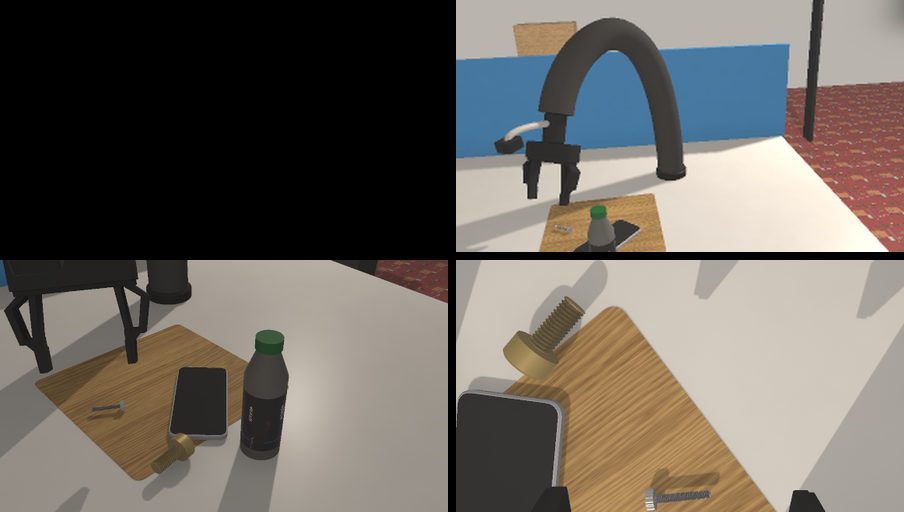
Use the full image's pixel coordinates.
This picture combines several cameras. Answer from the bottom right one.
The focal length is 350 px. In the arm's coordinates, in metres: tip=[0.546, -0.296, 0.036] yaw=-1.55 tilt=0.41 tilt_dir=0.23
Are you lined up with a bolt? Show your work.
Bolt: pixel (671, 497)
Spot straight below the gripper: (692, 458)
Error right in the image: about -0.013 m
Error up in the image: about -0.025 m
Image right, in the arm's axes = (cos(yaw), sin(yaw)) = (cos(-1.55), sin(-1.55)) = (0.021, -1.000)
Image up, in the arm's axes = (-sin(yaw), cos(yaw)) = (1.000, 0.021)
Move = error right * image right + error up * image up = -0.013 * (0.021, -1.000) + (-0.025) * (1.000, 0.021) = (-0.025, 0.012) m
Target = tip + move = (0.546, -0.296) + (-0.025, 0.012) = (0.521, -0.284) m
Length of the move = sqrt((-0.025)^2 + 0.012^2) = 0.028 m
Lined up (within 0.02 m)? 0.028 >= 0.02, so no
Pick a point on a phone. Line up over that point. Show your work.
Phone: pixel (501, 466)
Spot straight below the gripper: (692, 458)
Error right in the image: about -0.130 m
Error up in the image: about -0.008 m
Image right, in the arm's axes = (cos(yaw), sin(yaw)) = (cos(-1.55), sin(-1.55)) = (0.021, -1.000)
Image up, in the arm's axes = (-sin(yaw), cos(yaw)) = (1.000, 0.021)
Move = error right * image right + error up * image up = -0.130 * (0.021, -1.000) + (-0.008) * (1.000, 0.021) = (-0.011, 0.130) m
Target = tip + move = (0.546, -0.296) + (-0.011, 0.130) = (0.535, -0.166) m
Length of the move = sqrt((-0.011)^2 + 0.130^2) = 0.130 m
Lined up before the move (within 0.02 m)? 0.130 >= 0.02, so no
